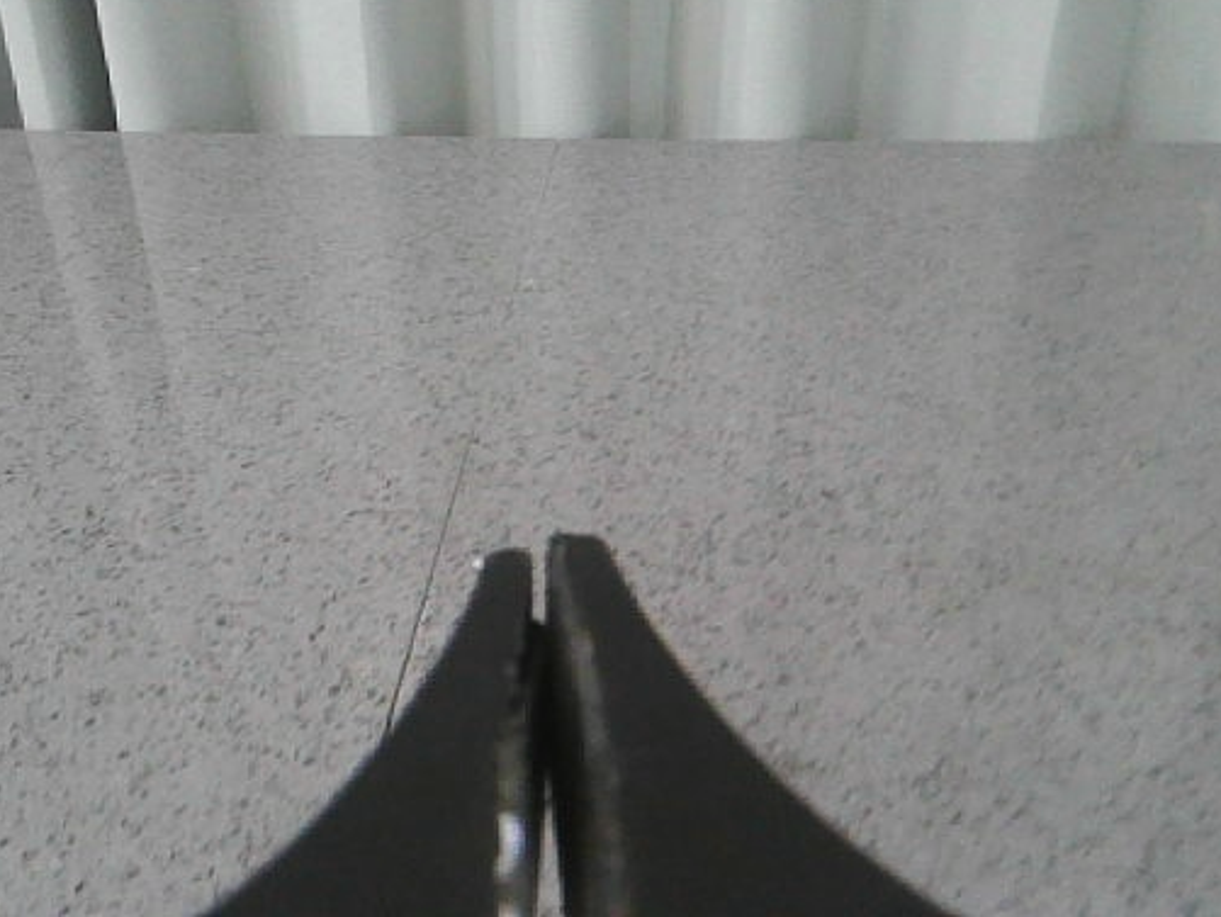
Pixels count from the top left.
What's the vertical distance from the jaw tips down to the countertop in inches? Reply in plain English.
The drop is 6.1in.
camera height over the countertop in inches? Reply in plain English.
It's 9.3in up.
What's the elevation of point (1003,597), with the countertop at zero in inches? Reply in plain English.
Its height is 0.0in.
